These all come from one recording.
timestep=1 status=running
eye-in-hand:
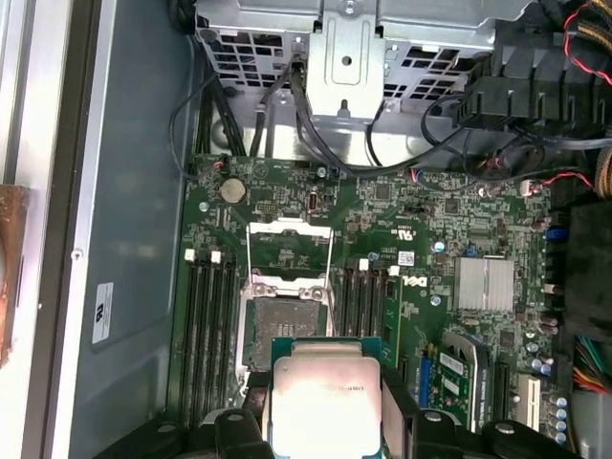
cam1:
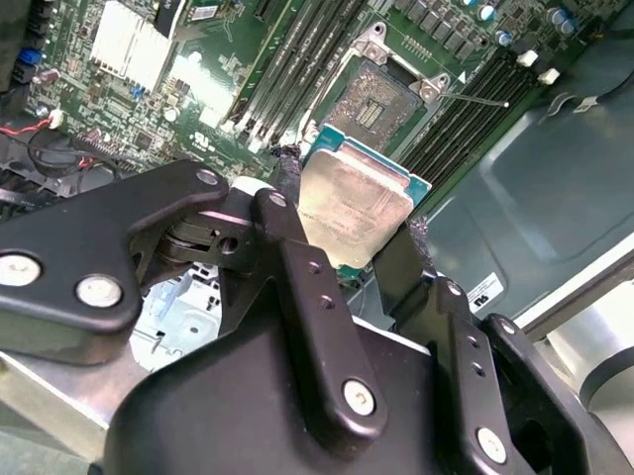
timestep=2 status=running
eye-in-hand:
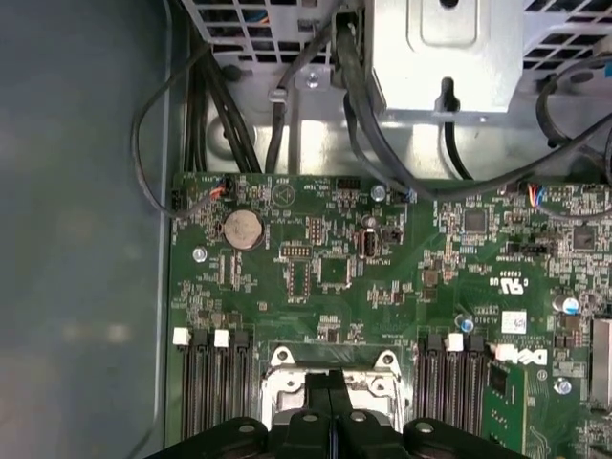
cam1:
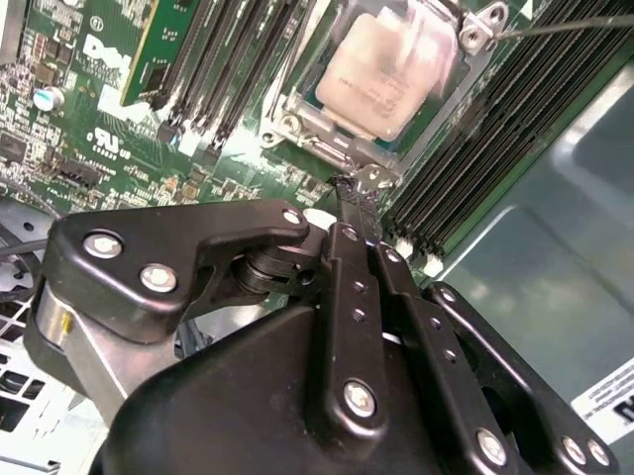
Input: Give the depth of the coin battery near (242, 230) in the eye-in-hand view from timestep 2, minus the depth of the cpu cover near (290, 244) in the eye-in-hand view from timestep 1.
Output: -11.3 cm
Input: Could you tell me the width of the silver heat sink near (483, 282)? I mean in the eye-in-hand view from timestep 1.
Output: 4.6 cm
